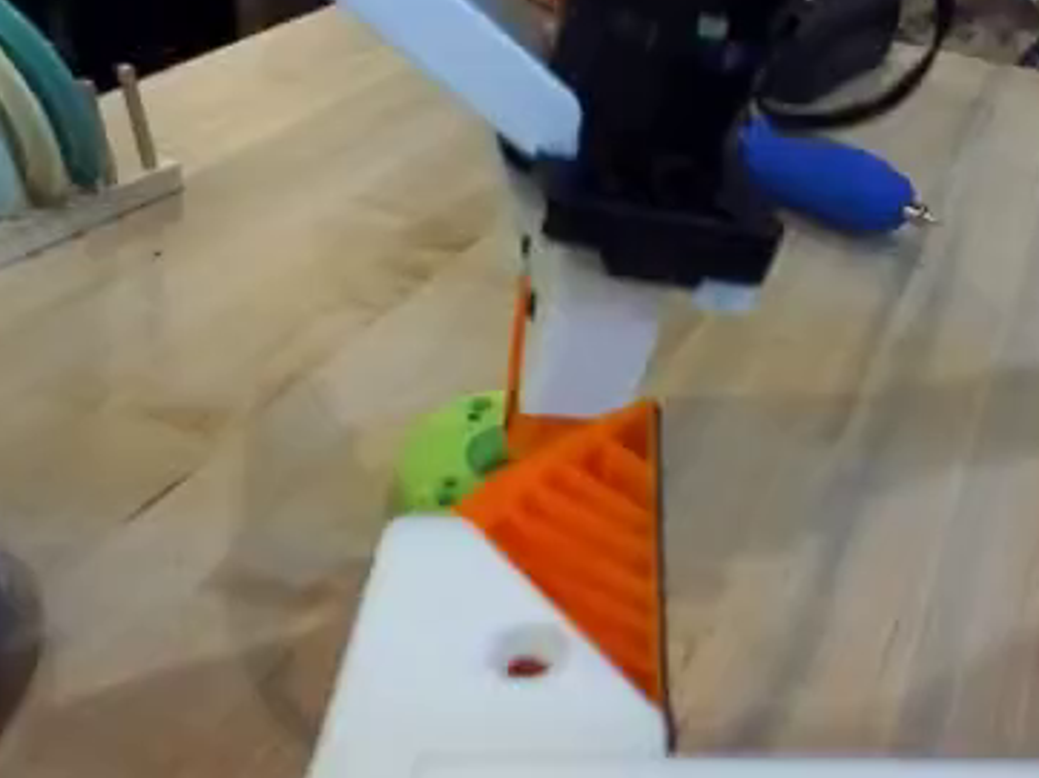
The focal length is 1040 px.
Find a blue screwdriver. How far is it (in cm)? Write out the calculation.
Pixel: (819, 176)
Endpoints: (820, 219), (849, 147)
Span in the image = sqrt((849 - 820)**2 + (219 - 147)**2) = 78 px
Physical span ~ 4.4 cm
Distance = focal length * physical span / span in the image = 1040 * 4.4 / 78 = 58.7 cm
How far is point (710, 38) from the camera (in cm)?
25.7
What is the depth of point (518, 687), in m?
0.106
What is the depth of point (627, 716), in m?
0.103
